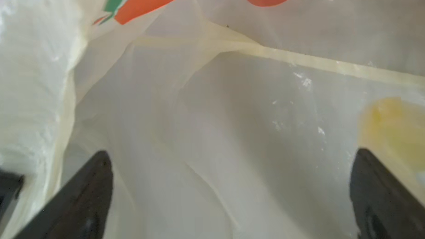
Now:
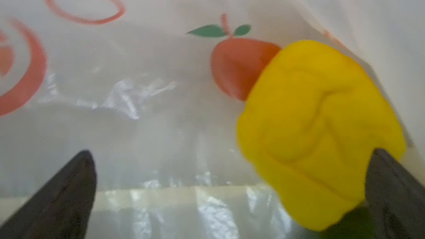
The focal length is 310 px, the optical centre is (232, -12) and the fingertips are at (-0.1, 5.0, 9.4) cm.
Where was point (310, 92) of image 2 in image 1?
out of view
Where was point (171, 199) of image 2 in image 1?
[385, 77]
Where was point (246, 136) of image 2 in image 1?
out of view
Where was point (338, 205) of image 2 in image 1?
out of view
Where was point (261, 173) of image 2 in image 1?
out of view
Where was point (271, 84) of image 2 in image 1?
out of view
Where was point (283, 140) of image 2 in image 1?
out of view
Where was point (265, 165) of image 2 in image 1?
out of view
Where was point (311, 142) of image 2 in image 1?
out of view
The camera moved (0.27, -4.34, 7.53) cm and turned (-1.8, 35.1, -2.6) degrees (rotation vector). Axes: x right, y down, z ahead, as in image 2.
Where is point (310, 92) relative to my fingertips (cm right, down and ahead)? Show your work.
In image 1: out of view, so can't triangulate
Estimated depth: about 13.7 cm
Right of the camera: about 3.4 cm
Down from the camera: about 4.3 cm
Offset = (right, down, depth) - fingertips = (3.4, 4.3, 13.7) - (-0.1, 5.0, 9.4) = (3.5, -0.7, 4.3) cm
If I closed now, would that point be between the fingertips? no
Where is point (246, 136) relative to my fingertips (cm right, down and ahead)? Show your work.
In image 1: out of view, so can't triangulate
Estimated depth: about 14.1 cm
Right of the camera: about 0.6 cm
Down from the camera: about 6.3 cm
Offset = (right, down, depth) - fingertips = (0.6, 6.3, 14.1) - (-0.1, 5.0, 9.4) = (0.7, 1.3, 4.7) cm
If I closed now, would that point be between the fingertips? no
